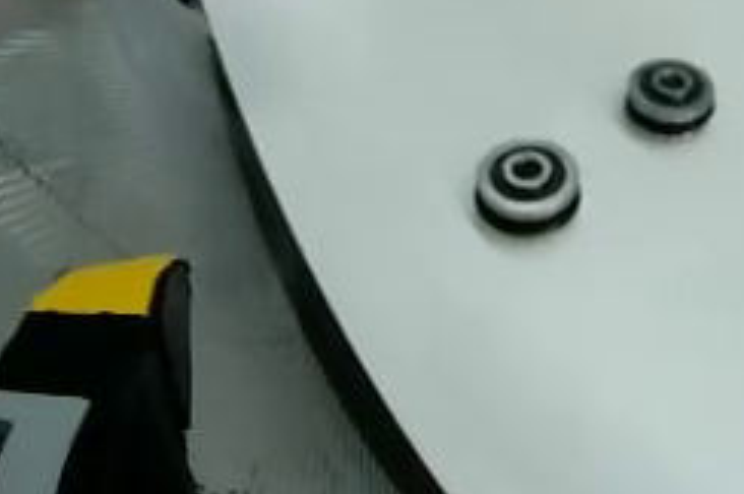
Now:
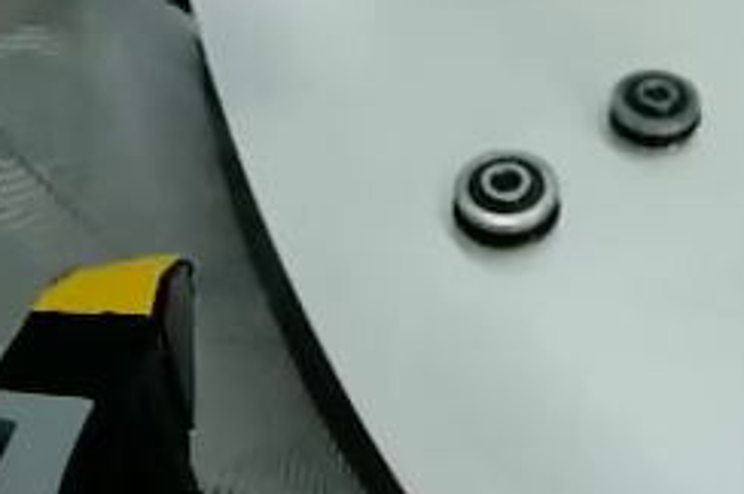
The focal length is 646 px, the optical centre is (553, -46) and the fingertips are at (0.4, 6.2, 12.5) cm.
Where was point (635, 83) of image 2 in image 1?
[650, 72]
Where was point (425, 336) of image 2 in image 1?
[449, 325]
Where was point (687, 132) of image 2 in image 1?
[702, 120]
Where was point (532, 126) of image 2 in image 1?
[550, 115]
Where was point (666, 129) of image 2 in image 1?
[682, 117]
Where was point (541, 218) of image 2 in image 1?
[562, 206]
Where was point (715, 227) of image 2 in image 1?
[731, 213]
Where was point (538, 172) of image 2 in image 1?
[558, 160]
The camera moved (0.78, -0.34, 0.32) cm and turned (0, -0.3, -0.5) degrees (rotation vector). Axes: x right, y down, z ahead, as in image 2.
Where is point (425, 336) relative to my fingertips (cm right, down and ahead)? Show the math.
Same point in image 1: (449, 325)
Lens distortion: too large to triangulate
Depth ≈ 20.3 cm
Right of the camera ≈ -4.7 cm
Down from the camera ≈ 14.0 cm
Offset = (right, down, depth) − fingertips = (-4.7, 14.0, 20.3) − (0.4, 6.2, 12.5) = (-5.1, 7.8, 7.8) cm
If I closed now, would that point be between the fingertips? no
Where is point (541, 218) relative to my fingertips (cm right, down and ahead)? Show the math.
Same point in image 1: (562, 206)
Lens distortion: noticeable, but triangulation still works here
With the camera's turn undone = (562, 206) rotated by (0, 0.3, 0.5) degrees = (563, 206)
Disparity in x = 563 − 541 = 22 px
Pixels from centre = 563 − 553 = 10 px
Depth = (focal length × move right − pixels from centre × move ahead) ÷ disparity = (646 × 0.78 − 10 × 0.32) ÷ 22 = (503.88 − 3.2) ÷ 22 = 500.68 ÷ 22 = 22.8 cm
Right of the camera ≈ -0.4 cm
Down from the camera ≈ 9.9 cm
Offset = (right, down, depth) − fingertips = (-0.4, 9.9, 22.8) − (0.4, 6.2, 12.5) = (-0.8, 3.7, 10.3) cm
If I closed now, would that point be between the fingertips? no
